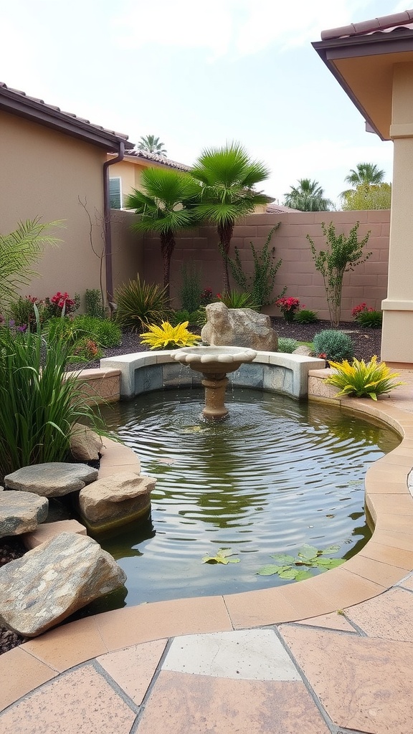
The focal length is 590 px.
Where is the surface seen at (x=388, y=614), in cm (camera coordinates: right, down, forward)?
(69, 95, 224)

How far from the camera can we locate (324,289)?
12.5 metres

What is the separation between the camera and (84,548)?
8.18 feet

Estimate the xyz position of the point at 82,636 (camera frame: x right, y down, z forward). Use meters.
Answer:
(-0.46, 1.00, 2.17)

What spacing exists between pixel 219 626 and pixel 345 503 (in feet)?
5.79

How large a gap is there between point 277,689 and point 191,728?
31 cm

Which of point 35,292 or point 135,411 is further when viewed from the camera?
point 35,292

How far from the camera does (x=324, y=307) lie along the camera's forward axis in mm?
12508

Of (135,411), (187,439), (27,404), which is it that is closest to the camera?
(27,404)

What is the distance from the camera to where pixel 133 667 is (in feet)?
6.35

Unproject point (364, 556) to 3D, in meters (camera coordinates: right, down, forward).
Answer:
(0.73, 0.88, 2.72)

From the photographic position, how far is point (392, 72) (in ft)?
24.9

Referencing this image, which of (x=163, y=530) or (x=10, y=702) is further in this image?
(x=163, y=530)

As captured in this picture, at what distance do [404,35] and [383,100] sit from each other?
7.41 feet

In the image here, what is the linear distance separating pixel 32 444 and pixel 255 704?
238cm

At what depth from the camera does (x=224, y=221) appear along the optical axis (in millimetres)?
11922

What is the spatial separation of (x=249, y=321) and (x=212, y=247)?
17.3 ft

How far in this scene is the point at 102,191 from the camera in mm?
12172

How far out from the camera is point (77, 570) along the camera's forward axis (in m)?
2.36

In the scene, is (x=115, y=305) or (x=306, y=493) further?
(x=115, y=305)

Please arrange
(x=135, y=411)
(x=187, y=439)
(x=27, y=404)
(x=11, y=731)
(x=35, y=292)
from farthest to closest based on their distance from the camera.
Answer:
(x=35, y=292)
(x=135, y=411)
(x=187, y=439)
(x=27, y=404)
(x=11, y=731)

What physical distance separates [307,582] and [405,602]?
402mm

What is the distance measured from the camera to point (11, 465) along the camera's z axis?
3672 mm
